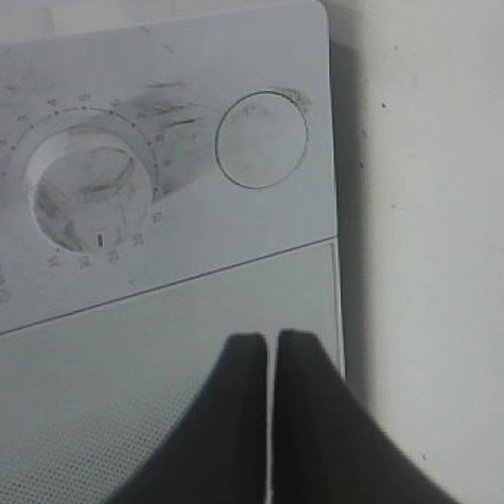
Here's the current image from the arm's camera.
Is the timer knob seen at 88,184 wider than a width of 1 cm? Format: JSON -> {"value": true}
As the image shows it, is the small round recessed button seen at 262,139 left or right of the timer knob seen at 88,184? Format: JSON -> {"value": "right"}
